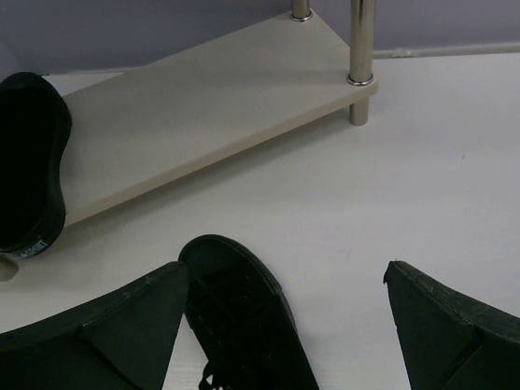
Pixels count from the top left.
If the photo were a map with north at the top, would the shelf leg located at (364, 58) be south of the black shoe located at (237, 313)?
No.
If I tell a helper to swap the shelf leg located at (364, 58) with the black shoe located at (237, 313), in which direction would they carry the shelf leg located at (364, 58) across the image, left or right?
Left.
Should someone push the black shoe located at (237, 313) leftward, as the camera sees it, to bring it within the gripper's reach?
No.
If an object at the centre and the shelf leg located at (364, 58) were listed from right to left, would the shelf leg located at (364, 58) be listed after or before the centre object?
Before.
